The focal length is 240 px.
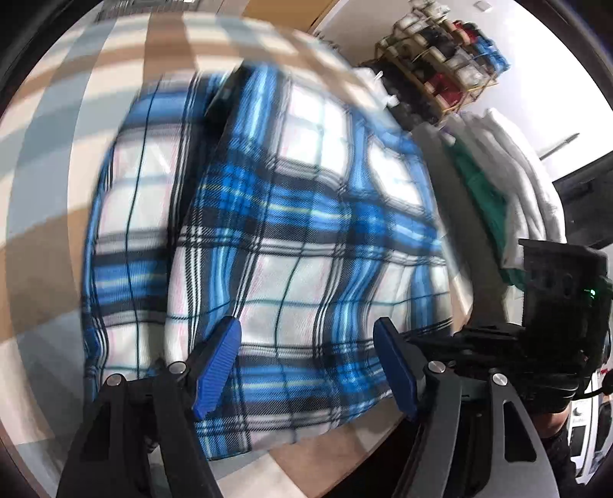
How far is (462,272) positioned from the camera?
1.149 ft

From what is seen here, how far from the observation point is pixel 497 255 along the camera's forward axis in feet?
1.09

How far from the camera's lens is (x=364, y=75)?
0.90 meters

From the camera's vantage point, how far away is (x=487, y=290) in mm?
344

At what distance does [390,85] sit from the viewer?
1.04m

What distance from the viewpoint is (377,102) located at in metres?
0.39

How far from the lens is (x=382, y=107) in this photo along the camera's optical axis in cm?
39.4

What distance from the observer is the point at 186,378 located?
0.239 feet

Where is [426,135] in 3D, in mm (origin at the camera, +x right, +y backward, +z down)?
(243, -400, -261)

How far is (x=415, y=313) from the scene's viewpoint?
19.5cm
